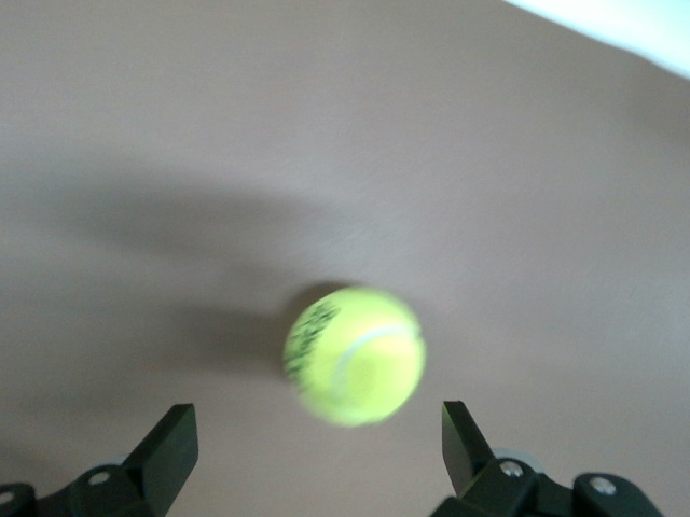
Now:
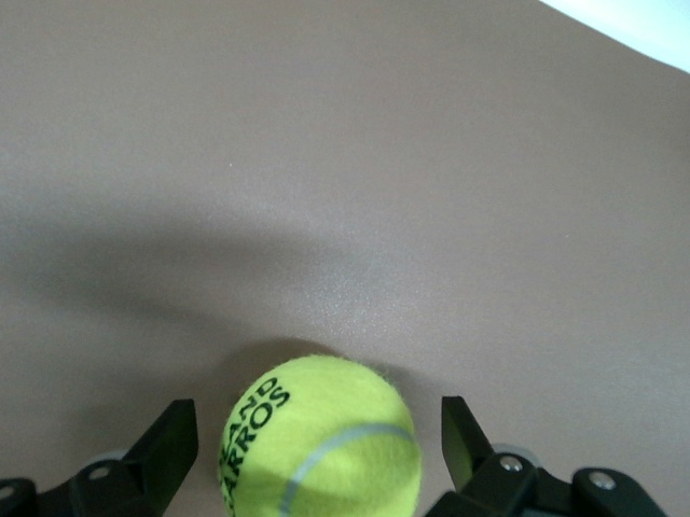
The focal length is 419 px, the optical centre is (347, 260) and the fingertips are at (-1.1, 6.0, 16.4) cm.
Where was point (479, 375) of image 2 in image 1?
[486, 307]
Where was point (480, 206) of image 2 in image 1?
[477, 175]
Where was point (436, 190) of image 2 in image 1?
[438, 162]
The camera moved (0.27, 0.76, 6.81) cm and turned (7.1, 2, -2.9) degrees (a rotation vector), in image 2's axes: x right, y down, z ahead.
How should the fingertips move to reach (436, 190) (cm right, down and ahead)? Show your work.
Match in image 1: (438, 162)
Lens distortion: small
With the camera's turn undone = (438, 162) rotated by (-7.1, -2, 2.9) degrees = (425, 220)
Shift in y = 220 − 190 = 30 px
Pixels from centre = 220 − 260 = -40 px
Depth = (focal length × move down − pixels from centre × move ahead) ÷ shift = (419 × 0.76 − (-40) × 6.81) ÷ 30 = (318.44 − (-272.4)) ÷ 30 = 590.84 ÷ 30 = 19.7 cm
Right of the camera = (x − centre x) × depth ÷ focal length = (436 − 347) × 19.7 ÷ 419 = 4.2 cm
Down from the camera = (y − centre y) × depth ÷ focal length = (190 − 260) × 19.7 ÷ 419 = -3.3 cm
Offset = (right, down, depth) − fingertips = (4.2, -3.3, 19.7) − (-1.1, 6.0, 16.4) = (5.3, -9.3, 3.3) cm
If I closed now, would that point be between the fingertips? no
